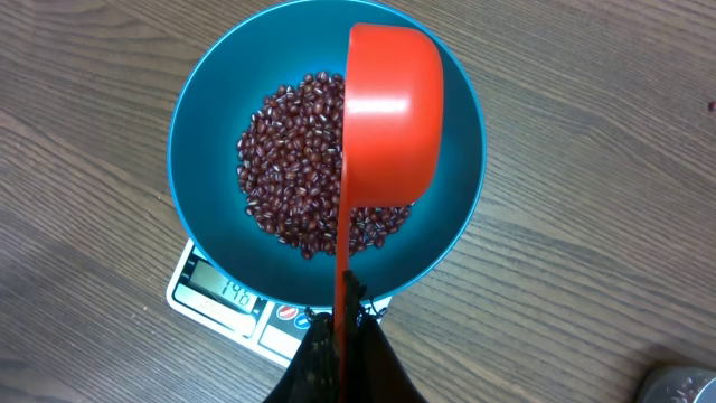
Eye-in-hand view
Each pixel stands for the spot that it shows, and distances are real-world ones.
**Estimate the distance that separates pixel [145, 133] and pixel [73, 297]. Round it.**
About 6in.

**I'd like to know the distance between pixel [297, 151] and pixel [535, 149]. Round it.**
About 7in.

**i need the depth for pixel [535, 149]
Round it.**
About 11in.

